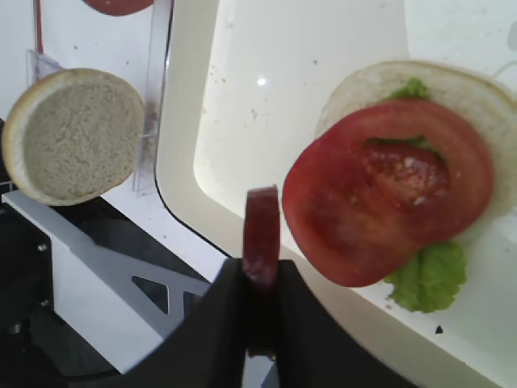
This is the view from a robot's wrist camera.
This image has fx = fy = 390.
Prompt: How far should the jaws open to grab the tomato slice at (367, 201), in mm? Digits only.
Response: 57

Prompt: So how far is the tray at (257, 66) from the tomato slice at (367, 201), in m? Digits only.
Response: 0.095

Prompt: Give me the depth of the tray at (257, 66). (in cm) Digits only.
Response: 20.8

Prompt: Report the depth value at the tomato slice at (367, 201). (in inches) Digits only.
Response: 6.3

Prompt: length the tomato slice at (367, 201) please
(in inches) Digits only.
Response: 3.5

